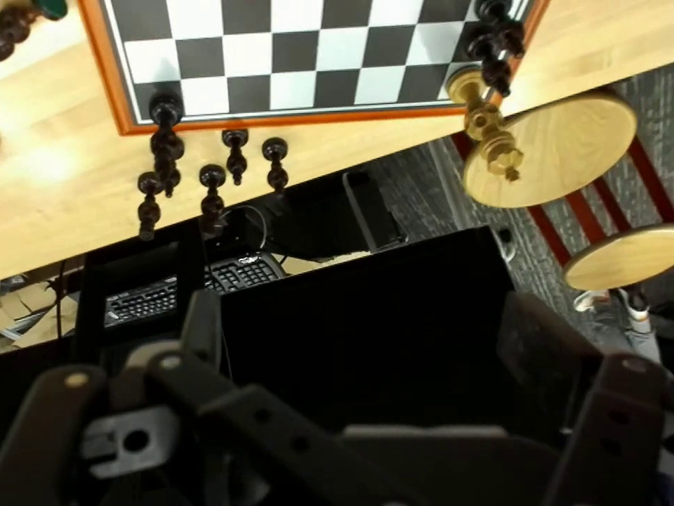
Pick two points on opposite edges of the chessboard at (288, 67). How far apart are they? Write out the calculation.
True size ≈ 31.6 cm
Endpoints: (99, 67), (463, 67)
Size in the image = 463 − 99 = 364 px
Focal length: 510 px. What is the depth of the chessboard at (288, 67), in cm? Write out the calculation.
Distance = focal length × true size / size in the image = 510 × 31.6 / 364 = 44.3 cm
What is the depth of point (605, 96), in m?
1.000
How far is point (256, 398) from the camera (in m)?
0.094
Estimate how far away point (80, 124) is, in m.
0.499
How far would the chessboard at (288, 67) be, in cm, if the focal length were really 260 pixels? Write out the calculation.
Distance = focal length × true size / size in the image = 260 × 31.6 / 364 = 22.6 cm
